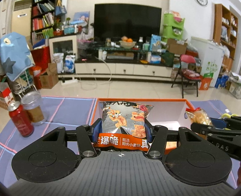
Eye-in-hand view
So how far is the blue checked table located at (x=67, y=108) from the point at (x=185, y=52)? Reply in plain English.
=> Straight-line distance, the blue checked table located at (x=67, y=108) to the point at (x=185, y=52): 1.79 m.
Between the blue checked table located at (x=67, y=108) and the point at (x=196, y=76), what's closest to the camera? Reply in plain English.
=> In the comparison between the blue checked table located at (x=67, y=108) and the point at (x=196, y=76), the closer to the camera is the blue checked table located at (x=67, y=108).
For this image, determine the depth of the point at (x=185, y=52). Reply in plain English.
=> Measured from the camera, the point at (x=185, y=52) is 1.50 m away.
